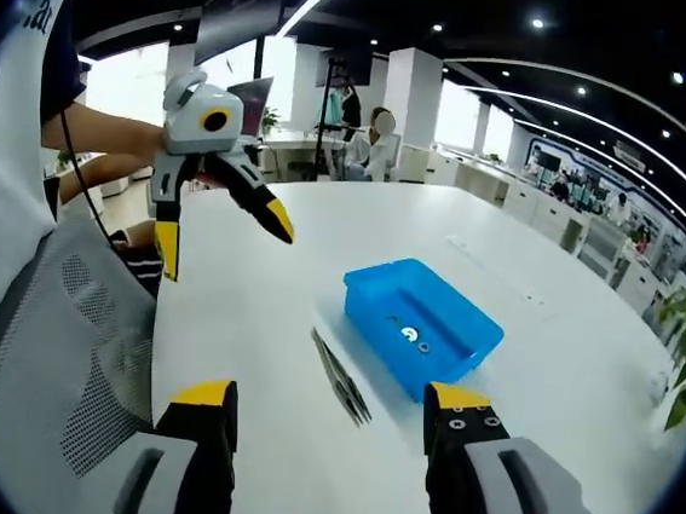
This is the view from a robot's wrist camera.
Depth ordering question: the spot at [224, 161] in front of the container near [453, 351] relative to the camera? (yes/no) yes
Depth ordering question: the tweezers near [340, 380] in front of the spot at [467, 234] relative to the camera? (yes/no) yes
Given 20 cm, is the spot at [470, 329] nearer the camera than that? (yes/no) no
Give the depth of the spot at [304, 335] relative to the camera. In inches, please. about 10.8 in
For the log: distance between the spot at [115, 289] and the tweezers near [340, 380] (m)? about 0.282 m
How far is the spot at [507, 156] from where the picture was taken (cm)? about 525.2 cm
